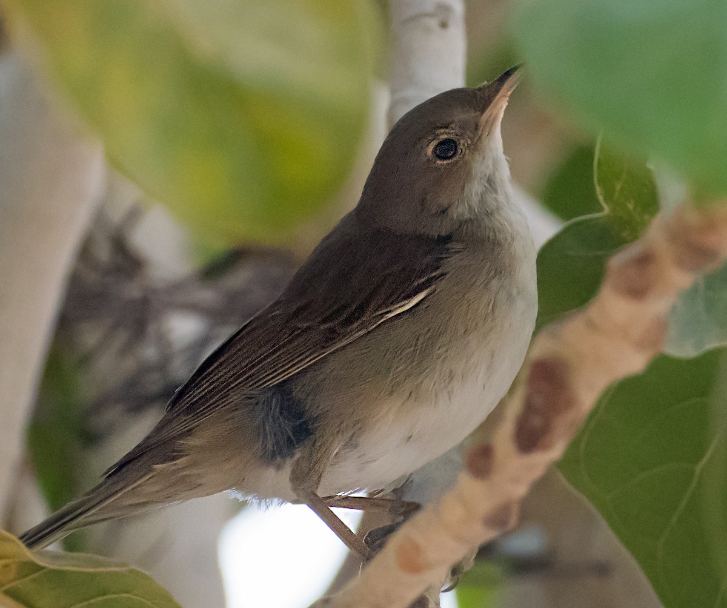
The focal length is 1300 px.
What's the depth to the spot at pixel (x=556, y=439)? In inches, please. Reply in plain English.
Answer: The range from the camera to the spot at pixel (x=556, y=439) is 6.5in.
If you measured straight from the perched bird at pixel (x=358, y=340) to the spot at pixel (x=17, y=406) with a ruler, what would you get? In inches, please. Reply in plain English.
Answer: The distance of the perched bird at pixel (x=358, y=340) from the spot at pixel (x=17, y=406) is about 3.5in.
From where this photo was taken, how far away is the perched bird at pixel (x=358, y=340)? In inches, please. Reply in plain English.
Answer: The perched bird at pixel (x=358, y=340) sits 9.4in from the camera.
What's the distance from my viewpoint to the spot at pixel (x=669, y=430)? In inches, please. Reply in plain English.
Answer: Seen from the camera, the spot at pixel (x=669, y=430) lies at a depth of 8.9in.
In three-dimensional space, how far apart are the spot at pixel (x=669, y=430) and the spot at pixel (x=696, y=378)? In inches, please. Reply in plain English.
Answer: The straight-line distance between the spot at pixel (x=669, y=430) and the spot at pixel (x=696, y=378) is 0.4in.
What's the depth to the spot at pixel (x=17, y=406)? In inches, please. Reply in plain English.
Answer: Seen from the camera, the spot at pixel (x=17, y=406) lies at a depth of 11.2in.
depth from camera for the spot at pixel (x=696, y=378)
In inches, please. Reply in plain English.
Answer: From the lens, the spot at pixel (x=696, y=378) is about 8.8in away.
